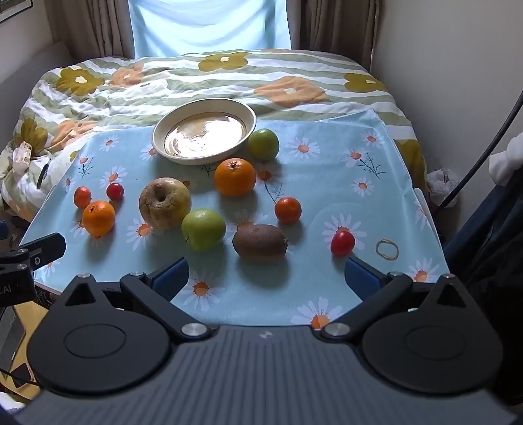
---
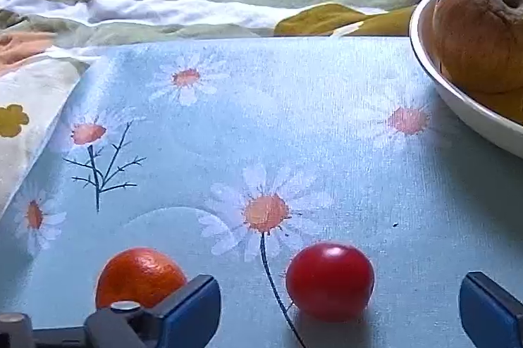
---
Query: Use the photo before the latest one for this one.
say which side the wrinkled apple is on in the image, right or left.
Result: left
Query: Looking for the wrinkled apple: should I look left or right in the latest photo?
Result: right
